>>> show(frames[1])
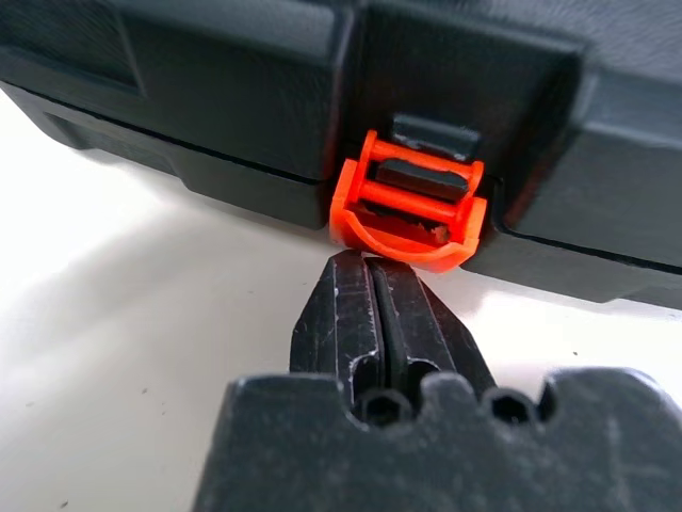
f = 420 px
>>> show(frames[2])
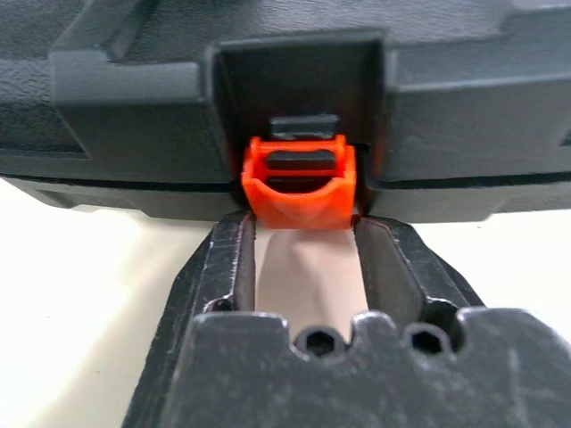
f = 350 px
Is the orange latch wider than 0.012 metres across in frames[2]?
yes

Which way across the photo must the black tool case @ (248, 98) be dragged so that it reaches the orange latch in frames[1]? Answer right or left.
right

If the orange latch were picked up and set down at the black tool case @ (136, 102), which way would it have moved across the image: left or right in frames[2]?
left

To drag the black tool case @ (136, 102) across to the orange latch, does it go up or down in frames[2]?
down

